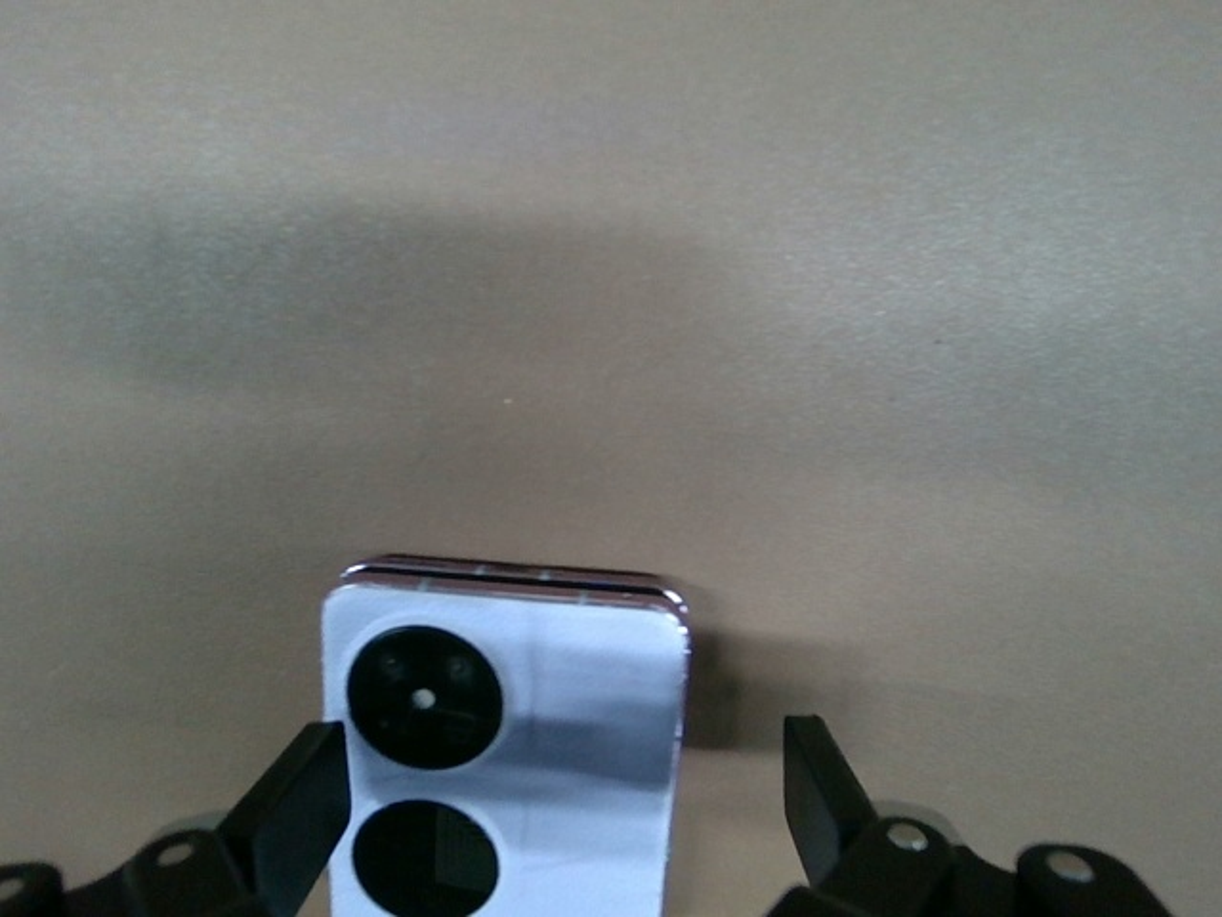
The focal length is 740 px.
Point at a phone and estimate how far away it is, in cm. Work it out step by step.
Position in the image: (506, 698)
Edges: (348, 736), (680, 736)
Size in pixels = 680 - 348 = 332 px
True size: about 6.7 cm
Distance from the camera = focal length * true size / size in pixels = 740 * 6.7 / 332 = 14.9 cm
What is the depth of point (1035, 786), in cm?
16.4
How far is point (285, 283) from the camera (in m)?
0.15
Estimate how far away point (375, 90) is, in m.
0.14
